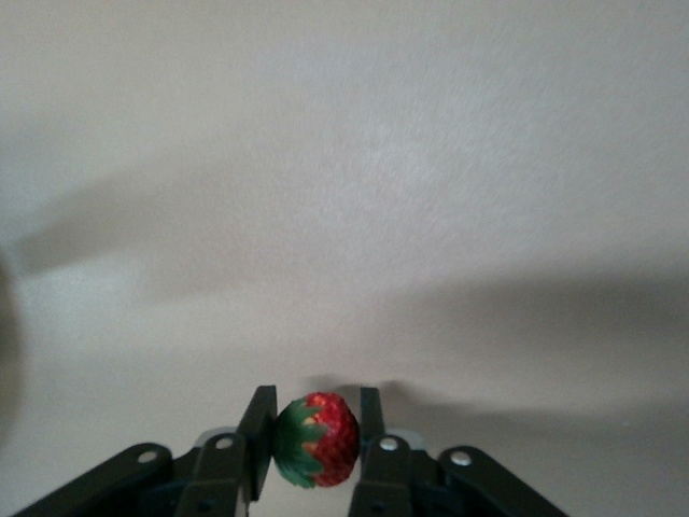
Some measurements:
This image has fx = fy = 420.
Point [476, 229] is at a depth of 15.7 cm.
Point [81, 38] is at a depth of 22.0 cm.
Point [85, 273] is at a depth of 23.2 cm.
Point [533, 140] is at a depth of 14.7 cm.
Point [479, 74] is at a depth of 15.2 cm.
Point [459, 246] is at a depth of 15.9 cm.
